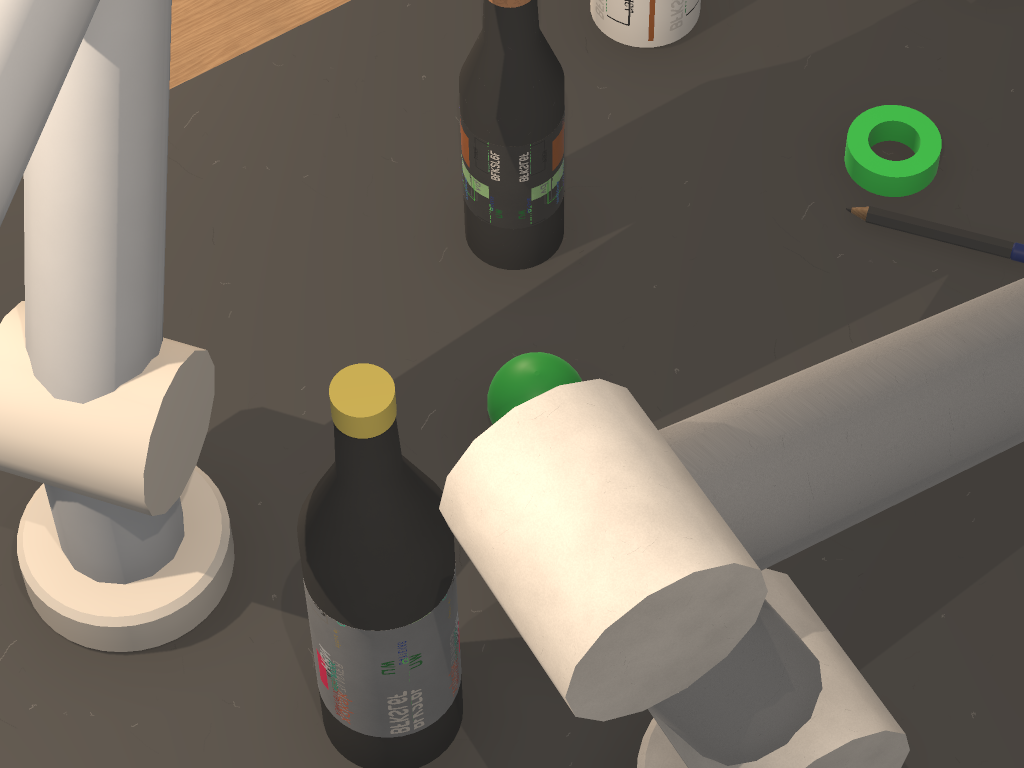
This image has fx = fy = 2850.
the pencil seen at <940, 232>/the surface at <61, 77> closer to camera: The surface at <61, 77>
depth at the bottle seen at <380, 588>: 1.36 meters
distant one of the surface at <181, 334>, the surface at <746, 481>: The surface at <181, 334>
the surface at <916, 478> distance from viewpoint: 1.32 meters
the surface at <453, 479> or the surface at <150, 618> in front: The surface at <453, 479>
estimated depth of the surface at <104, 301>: 1.39 meters
